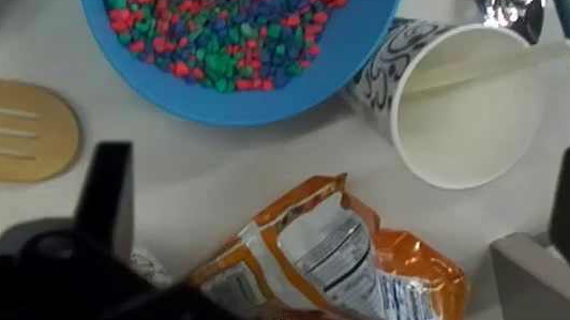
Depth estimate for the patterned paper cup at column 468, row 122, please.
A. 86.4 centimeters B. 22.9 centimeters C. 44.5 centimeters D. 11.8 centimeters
C. 44.5 centimeters

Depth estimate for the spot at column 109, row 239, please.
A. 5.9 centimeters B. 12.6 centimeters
B. 12.6 centimeters

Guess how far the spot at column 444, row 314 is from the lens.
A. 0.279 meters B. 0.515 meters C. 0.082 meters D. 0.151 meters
B. 0.515 meters

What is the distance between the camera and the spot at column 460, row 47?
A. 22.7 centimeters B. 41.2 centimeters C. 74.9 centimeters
B. 41.2 centimeters

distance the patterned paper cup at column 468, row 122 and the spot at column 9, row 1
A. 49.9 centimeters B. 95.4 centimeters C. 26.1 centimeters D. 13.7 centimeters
C. 26.1 centimeters

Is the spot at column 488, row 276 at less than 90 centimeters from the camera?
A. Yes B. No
A. Yes

